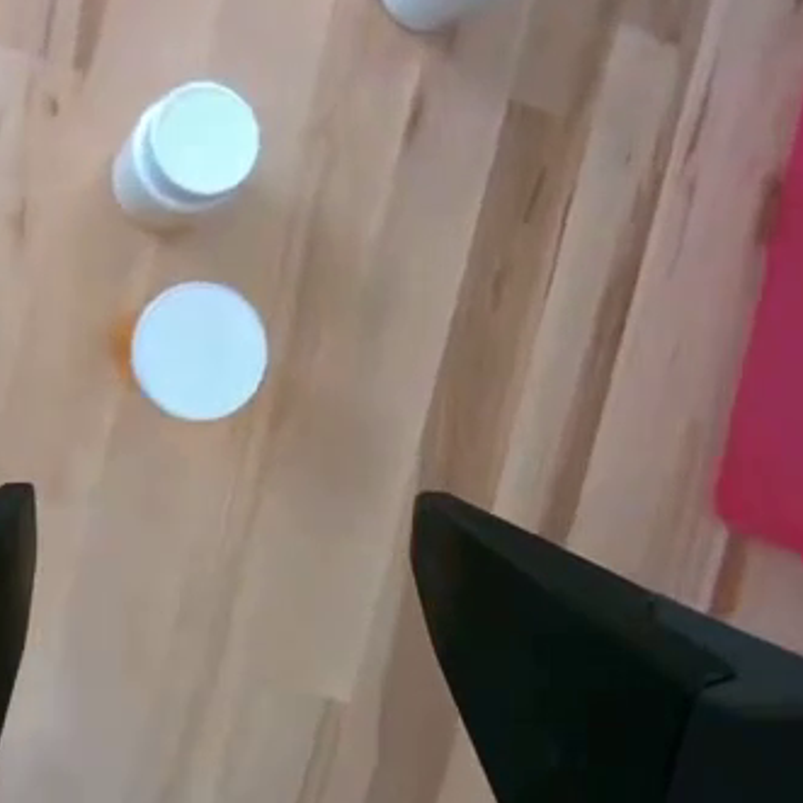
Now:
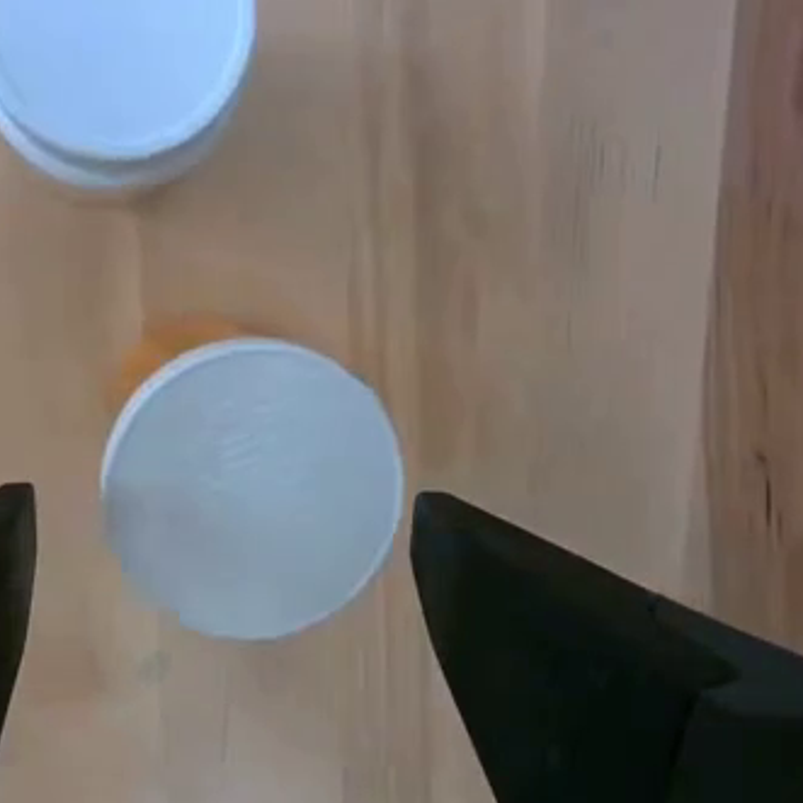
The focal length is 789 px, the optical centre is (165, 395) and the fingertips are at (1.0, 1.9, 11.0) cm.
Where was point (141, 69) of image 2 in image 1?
[210, 161]
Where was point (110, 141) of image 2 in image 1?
[189, 184]
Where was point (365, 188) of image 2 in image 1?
[277, 264]
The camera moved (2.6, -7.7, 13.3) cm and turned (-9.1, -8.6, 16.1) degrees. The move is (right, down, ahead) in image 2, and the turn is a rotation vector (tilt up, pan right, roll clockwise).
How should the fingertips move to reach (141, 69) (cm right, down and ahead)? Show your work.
Match in image 1: (210, 161)
Lens distortion: small
Corrected for the turn = (210, 161) rotated by (9.1, 8.6, -16.1) degrees = (245, -7)
Parallax in x = 245 - 141 = 104 px
Pixels from centre = 245 - 165 = 80 px
Depth = (focal length * move right - pixels from centre * move ahead) / parallax = (789 * 2.6 - 80 * 13.3) / 104 = (2051.4 - 1064) / 104 = 987.4 / 104 = 9.5 cm
Right of the camera = (x - centre x) * depth / focal length = (141 - 165) * 9.5 / 789 = -0.3 cm
Down from the camera = (y - centre y) * depth / focal length = (69 - 395) * 9.5 / 789 = -3.9 cm
From the fingertips = (right, down, depth) - fingertips = (-0.3, -3.9, 9.5) - (1.0, 1.9, 11.0) = (-1.3, -5.8, -1.5) cm
Would closing now pinch that exact spot? no
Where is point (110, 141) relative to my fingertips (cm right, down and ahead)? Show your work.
Match in image 1: (189, 184)
Lens distortion: small
Corrected for the turn = (189, 184) rotated by (9.1, 8.6, -16.1) degrees = (230, 25)
Parallax in x = 230 - 110 = 120 px
Pixels from centre = 230 - 165 = 65 px
Depth = (focal length * move right - pixels from centre * move ahead) / parallax = (789 * 2.6 - 65 * 13.3) / 120 = (2051.4 - 864.5) / 120 = 1186.9 / 120 = 9.9 cm
Right of the camera = (x - centre x) * depth / focal length = (110 - 165) * 9.9 / 789 = -0.7 cm
Down from the camera = (y - centre y) * depth / focal length = (141 - 395) * 9.9 / 789 = -3.2 cm
From the fingertips = (right, down, depth) - fingertips = (-0.7, -3.2, 9.9) - (1.0, 1.9, 11.0) = (-1.7, -5.1, -1.1) cm
Would closing now pinch that exact spot? no
